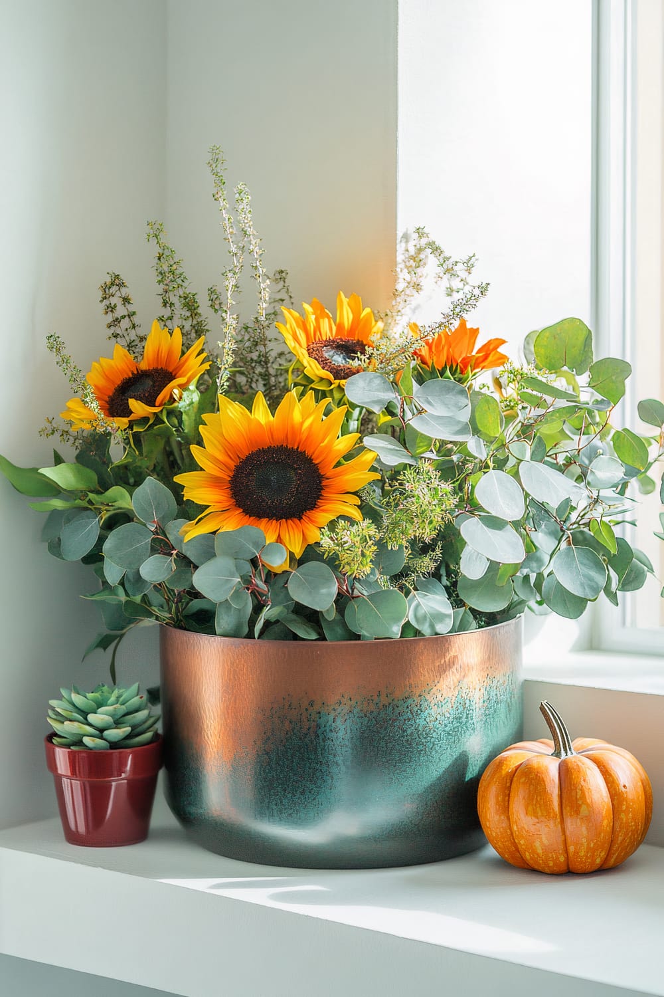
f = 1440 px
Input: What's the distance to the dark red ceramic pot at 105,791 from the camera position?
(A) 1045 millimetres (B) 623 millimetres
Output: A
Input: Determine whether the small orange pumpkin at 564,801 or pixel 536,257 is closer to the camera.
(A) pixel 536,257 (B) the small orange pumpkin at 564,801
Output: B
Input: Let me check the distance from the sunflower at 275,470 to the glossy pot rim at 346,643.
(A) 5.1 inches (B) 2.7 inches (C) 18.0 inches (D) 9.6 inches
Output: A
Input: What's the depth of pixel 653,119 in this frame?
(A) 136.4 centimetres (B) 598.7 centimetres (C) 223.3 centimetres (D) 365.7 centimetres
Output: A
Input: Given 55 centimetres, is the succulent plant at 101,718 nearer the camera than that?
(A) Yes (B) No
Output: B
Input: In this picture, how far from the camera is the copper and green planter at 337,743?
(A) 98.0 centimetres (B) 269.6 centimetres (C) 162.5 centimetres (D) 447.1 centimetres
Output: A
